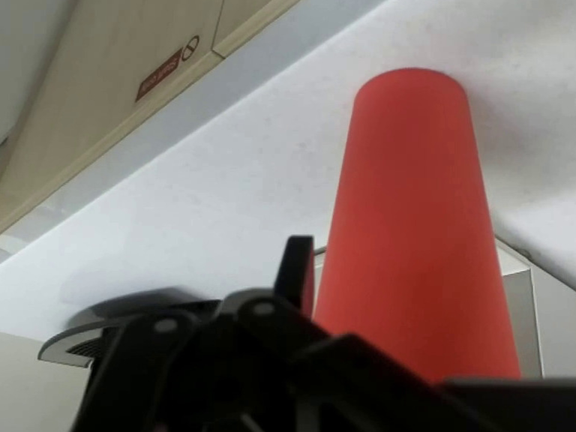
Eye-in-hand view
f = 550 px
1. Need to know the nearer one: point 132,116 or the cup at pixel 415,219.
The cup at pixel 415,219.
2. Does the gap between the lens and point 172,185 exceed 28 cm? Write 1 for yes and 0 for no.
1
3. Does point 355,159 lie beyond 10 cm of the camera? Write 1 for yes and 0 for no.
1
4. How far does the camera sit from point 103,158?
Approx. 44 cm.
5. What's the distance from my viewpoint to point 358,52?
Approx. 25 cm.
